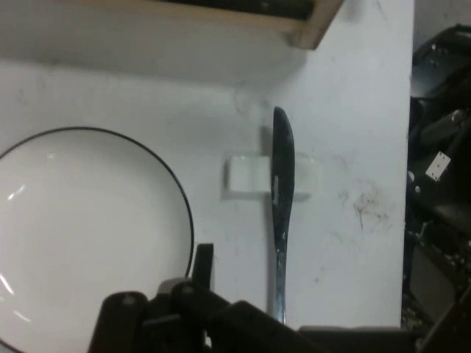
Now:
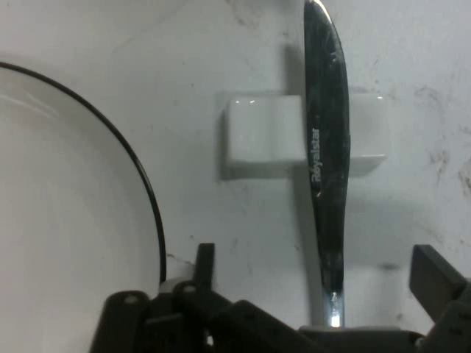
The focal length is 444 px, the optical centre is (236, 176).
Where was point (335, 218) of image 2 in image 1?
[284, 224]
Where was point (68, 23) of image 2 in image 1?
[139, 104]
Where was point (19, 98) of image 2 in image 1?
[112, 147]
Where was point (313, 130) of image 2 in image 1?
[275, 176]
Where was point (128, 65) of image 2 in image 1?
[173, 131]
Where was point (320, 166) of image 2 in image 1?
[277, 196]
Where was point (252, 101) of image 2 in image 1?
[243, 158]
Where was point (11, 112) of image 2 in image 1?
[106, 154]
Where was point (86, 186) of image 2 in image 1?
[146, 199]
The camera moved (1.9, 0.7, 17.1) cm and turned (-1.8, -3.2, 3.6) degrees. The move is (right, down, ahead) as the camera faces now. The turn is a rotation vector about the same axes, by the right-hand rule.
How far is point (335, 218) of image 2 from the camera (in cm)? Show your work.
Match in image 1: (284, 224)
Lens distortion: small
Corrected for the turn = (284, 224) rotated by (1.8, 3.2, -3.6) degrees = (312, 206)
Parallax in x = 312 - 335 = -23 px
Pixels from centre = 312 - 236 = 76 px
Depth = (focal length * move right - pixels from centre * move ahead) / parallax = (444 * 1.9 - 76 * 17.1) / (-23) = (843.6 - 1299.6) / (-23) = -456 / (-23) = 19.8 cm
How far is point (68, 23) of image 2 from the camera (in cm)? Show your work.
Match in image 1: (139, 104)
Lens distortion: small
Corrected for the turn = (139, 104) rotated by (1.8, 3.2, -3.6) degrees = (160, 96)
Parallax in x = 160 - 68 = 92 px
Pixels from centre = 160 - 236 = -76 px
Depth = (focal length * move right - pixels from centre * move ahead) / parallax = (444 * 1.9 - (-76) * 17.1) / 92 = (843.6 - (-1299.6)) / 92 = 2143.2 / 92 = 23.3 cm
